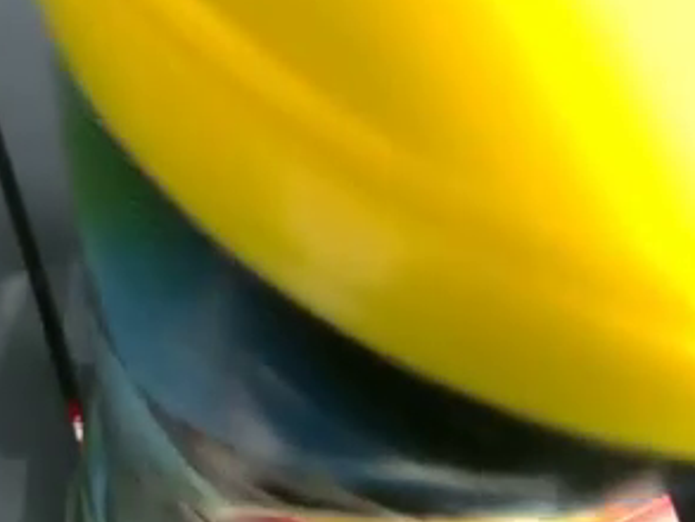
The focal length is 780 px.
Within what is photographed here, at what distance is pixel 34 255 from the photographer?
0.235 meters

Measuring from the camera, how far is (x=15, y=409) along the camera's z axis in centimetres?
21.1

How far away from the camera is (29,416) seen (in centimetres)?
21.1

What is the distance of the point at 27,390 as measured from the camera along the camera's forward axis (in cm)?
21.5
